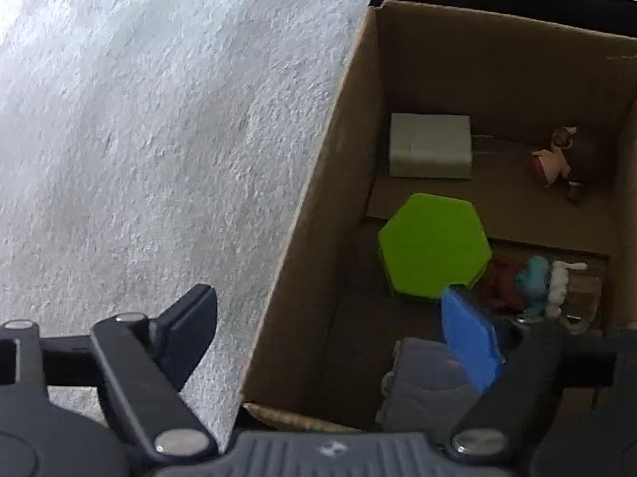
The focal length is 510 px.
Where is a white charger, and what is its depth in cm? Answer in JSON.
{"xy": [430, 146], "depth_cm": 26.0}
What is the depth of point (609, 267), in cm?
22.7
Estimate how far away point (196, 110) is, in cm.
33.8
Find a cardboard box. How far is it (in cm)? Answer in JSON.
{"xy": [521, 75], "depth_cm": 23.7}
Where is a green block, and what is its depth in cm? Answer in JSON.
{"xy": [434, 245], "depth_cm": 20.5}
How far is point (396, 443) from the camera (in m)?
0.061
